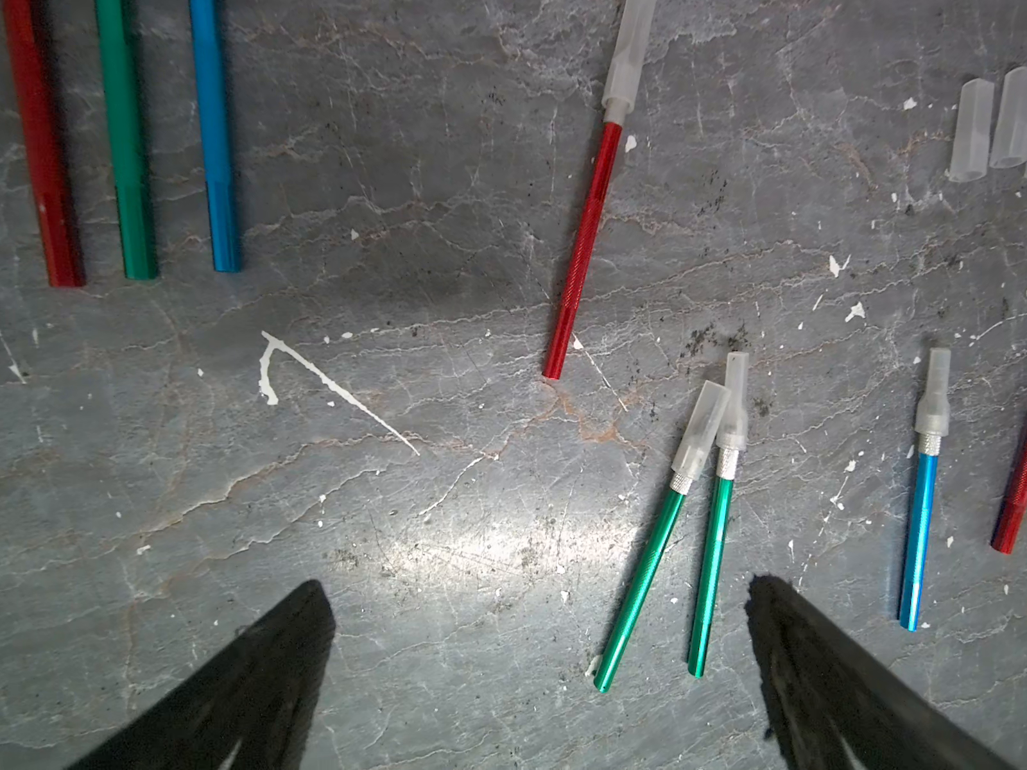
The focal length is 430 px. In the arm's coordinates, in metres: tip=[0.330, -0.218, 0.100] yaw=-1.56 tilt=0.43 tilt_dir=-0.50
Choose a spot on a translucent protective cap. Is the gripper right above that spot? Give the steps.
Translucent protective cap: at (733, 431)
Going straight down, the gripper lands at: (497, 476)
Gap right in the picture ≈ 0.102 m
Gap up in the picture ≈ 0.015 m
Picture right, in the arm's axes = (cos(yaw), sin(yaw)) = (cos(-1.56), sin(-1.56)) = (0.011, -1.000)
Picture up, in the arm's axes = (-sin(yaw), cos(yaw)) = (1.000, 0.011)
Move = gap right × picture right + gap up × picture up = 0.102 × (0.011, -1.000) + 0.015 × (1.000, 0.011) = (0.016, -0.102) m
Goal = tip + move = (0.330, -0.218) + (0.016, -0.102) = (0.346, -0.320) m
Length of the move = √(0.016² + (-0.102)²) = 0.103 m
Lined up (within 0.02 m)? 0.103 ≥ 0.02, so no
